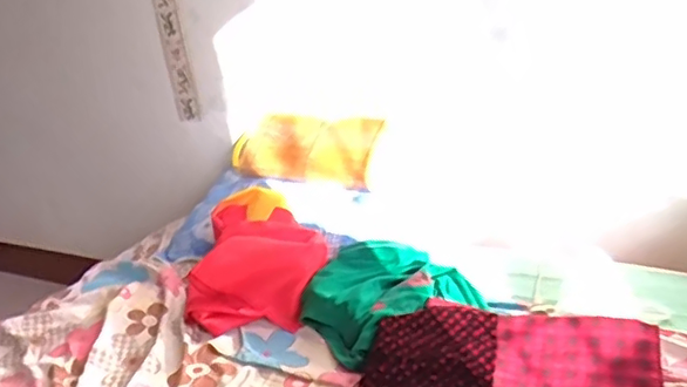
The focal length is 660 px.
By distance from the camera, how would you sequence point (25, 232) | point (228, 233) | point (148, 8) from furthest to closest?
point (25, 232) → point (148, 8) → point (228, 233)

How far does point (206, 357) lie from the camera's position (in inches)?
41.22

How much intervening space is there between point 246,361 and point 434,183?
2.455 feet

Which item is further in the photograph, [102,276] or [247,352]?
[102,276]

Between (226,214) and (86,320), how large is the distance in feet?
1.018

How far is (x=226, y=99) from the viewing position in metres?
1.495

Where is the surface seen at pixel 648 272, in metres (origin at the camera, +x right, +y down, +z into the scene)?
(0.539, 0.140, 1.157)

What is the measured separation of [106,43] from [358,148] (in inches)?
27.50

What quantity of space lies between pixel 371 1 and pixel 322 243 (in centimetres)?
50.0

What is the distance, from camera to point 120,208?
1836 millimetres

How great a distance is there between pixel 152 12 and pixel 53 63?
0.406m

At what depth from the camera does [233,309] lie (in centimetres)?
110.8

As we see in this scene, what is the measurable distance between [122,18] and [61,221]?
750 millimetres

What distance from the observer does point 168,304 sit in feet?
3.804

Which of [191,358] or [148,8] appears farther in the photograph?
[148,8]

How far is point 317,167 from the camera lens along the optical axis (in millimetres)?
1288

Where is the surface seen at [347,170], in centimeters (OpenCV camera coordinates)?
(0.8, -4.3, 123.5)

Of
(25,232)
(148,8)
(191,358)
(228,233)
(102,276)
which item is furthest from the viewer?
(25,232)

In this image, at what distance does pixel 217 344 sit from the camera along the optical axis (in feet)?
3.530

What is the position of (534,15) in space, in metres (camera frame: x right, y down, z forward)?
(0.331, -0.309, 1.141)

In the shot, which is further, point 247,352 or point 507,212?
point 507,212

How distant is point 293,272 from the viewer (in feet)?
3.623

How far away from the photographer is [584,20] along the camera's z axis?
1.036 meters
